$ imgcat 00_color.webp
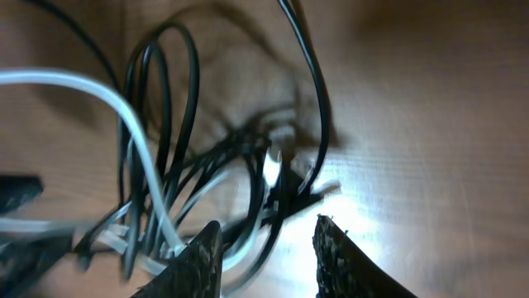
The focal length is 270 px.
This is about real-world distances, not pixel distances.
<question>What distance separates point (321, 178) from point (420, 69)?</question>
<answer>approx 84 millimeters</answer>
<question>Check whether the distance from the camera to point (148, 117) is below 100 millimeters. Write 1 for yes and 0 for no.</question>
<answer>0</answer>
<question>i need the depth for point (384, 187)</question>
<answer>Point (384, 187) sits about 166 millimeters away.</answer>
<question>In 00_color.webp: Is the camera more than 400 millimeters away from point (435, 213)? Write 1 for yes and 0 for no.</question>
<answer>0</answer>
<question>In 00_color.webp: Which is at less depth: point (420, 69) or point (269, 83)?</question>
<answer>Point (420, 69) is the nearer one.</answer>
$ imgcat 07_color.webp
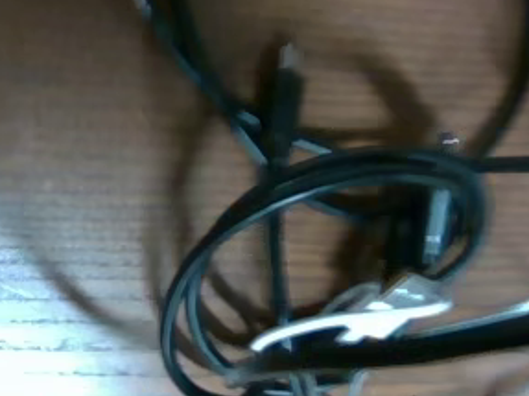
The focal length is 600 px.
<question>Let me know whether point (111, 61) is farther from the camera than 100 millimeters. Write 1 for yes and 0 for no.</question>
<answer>1</answer>
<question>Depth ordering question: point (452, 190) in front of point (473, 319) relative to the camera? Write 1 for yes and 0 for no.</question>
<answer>1</answer>
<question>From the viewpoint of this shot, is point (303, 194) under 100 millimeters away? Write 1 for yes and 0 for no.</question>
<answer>0</answer>
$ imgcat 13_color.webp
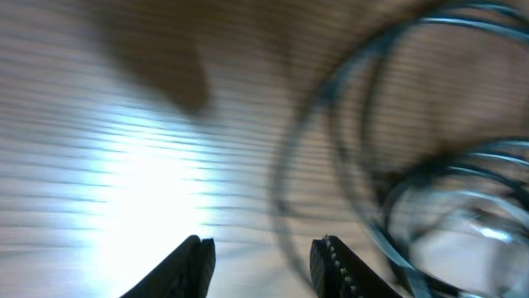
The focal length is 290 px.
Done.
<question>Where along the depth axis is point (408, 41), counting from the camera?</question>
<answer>Depth: 140 millimeters.</answer>
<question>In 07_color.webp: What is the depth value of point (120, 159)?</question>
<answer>165 millimeters, roughly.</answer>
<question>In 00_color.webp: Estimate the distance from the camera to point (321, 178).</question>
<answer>Maybe 177 millimeters.</answer>
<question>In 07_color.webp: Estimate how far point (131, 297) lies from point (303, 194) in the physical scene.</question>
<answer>Straight line: 59 millimeters.</answer>
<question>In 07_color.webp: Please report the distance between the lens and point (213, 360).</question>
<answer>Looks like 183 millimeters.</answer>
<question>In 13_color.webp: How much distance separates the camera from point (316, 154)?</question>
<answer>It's about 153 millimeters away.</answer>
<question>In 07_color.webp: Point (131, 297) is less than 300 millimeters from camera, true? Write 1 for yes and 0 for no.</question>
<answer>1</answer>
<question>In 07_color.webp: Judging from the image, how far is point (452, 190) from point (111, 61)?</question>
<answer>About 106 millimeters, straight-line.</answer>
